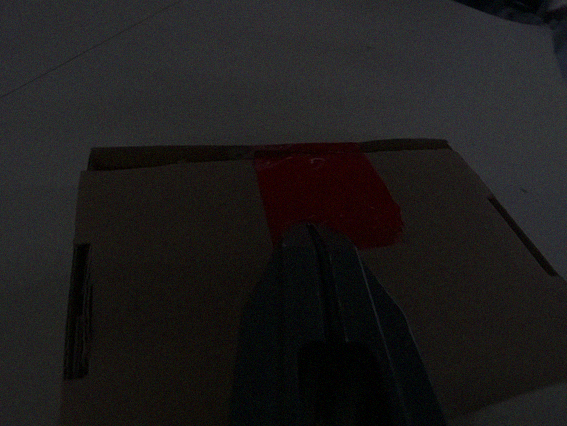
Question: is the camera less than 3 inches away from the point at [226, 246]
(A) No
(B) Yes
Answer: (A)

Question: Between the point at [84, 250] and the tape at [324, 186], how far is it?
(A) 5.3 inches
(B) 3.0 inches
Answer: (B)

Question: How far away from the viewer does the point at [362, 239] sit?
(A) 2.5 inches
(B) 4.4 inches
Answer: (B)

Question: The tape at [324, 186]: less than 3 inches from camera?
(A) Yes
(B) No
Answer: (B)

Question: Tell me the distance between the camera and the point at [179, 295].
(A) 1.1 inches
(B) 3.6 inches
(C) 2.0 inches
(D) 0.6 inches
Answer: (B)

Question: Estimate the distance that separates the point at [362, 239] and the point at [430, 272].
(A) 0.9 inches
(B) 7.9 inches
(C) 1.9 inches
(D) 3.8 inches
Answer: (A)

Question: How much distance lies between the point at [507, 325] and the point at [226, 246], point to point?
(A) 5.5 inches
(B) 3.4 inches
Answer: (B)

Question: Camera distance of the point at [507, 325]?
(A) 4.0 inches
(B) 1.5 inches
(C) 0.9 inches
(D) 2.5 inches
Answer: (A)

